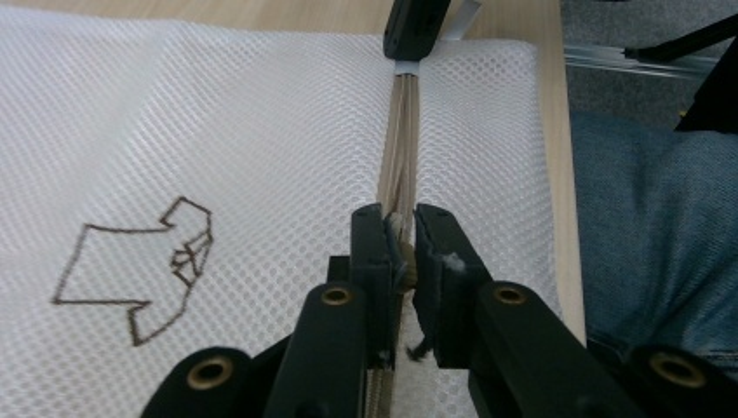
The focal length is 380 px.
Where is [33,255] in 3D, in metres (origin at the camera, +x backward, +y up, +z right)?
(-0.163, -0.020, -0.146)

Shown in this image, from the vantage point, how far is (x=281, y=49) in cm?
22.0

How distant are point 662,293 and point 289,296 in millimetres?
220

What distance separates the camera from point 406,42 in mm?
202

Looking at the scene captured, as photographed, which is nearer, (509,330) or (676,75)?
(509,330)

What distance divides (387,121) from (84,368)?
0.17 metres

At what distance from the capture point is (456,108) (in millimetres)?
193

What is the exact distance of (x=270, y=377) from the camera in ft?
0.21

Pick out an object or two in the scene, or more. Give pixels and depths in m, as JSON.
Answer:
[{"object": "zipper", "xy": [401, 148], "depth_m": 0.182}]

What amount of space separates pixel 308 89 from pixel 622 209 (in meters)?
0.20

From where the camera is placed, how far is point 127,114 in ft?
0.65

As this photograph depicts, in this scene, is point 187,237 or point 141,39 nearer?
point 187,237

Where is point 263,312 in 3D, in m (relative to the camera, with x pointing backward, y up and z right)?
(-0.142, -0.039, -0.040)

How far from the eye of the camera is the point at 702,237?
21.6 cm

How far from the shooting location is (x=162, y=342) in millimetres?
147

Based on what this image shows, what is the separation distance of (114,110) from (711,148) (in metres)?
0.34

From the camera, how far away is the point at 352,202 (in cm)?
17.0

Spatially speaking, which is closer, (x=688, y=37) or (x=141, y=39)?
(x=141, y=39)
